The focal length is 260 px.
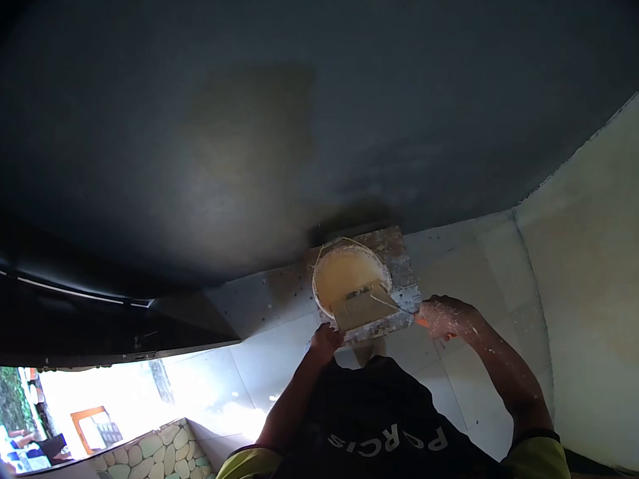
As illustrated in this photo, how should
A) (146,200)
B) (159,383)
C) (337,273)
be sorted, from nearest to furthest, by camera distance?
1. (146,200)
2. (337,273)
3. (159,383)

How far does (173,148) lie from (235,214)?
329mm

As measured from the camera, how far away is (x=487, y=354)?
31.4 cm

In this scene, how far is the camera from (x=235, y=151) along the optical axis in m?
0.664

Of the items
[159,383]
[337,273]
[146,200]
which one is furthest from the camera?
[159,383]

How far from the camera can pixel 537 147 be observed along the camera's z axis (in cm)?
86.1

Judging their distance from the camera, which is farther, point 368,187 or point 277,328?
point 277,328

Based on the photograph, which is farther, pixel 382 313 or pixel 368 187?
pixel 368 187

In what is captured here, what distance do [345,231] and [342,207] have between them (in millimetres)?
211

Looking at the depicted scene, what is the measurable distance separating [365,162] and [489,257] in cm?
129.9

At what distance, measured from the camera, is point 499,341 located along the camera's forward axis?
1.033 feet

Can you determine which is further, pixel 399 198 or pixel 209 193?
pixel 399 198

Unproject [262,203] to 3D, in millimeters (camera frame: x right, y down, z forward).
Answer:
(-192, -124, 848)

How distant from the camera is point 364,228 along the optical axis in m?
1.151

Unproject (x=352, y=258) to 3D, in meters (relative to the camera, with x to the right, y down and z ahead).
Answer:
(0.123, 0.070, 0.961)

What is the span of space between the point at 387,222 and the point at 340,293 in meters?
0.439

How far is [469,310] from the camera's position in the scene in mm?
345

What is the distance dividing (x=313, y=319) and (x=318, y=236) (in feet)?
1.896

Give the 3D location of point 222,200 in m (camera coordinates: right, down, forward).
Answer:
(-0.321, -0.131, 0.799)

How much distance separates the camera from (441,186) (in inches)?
40.40

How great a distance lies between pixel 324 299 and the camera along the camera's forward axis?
0.941 meters

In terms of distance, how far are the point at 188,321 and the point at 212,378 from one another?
1.495 ft

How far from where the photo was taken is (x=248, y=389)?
1374 millimetres
